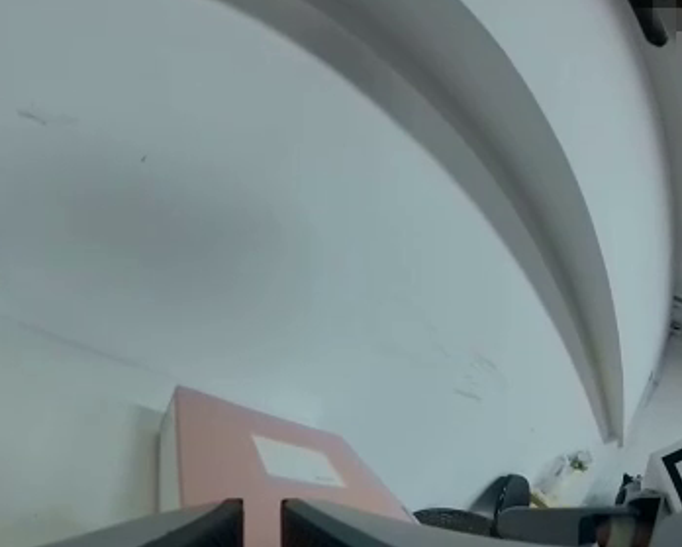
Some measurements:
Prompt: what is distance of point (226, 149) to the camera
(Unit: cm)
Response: Roughly 42.8 cm.

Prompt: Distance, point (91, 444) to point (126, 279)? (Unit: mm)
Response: That's roughly 236 mm.

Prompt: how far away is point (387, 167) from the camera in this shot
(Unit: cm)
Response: Depth: 58.0 cm.

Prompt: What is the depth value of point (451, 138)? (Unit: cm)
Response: It's roughly 66.9 cm from the lens.

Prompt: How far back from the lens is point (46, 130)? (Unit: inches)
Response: It's roughly 11.4 in from the lens.

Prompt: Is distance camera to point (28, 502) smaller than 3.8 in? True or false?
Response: False

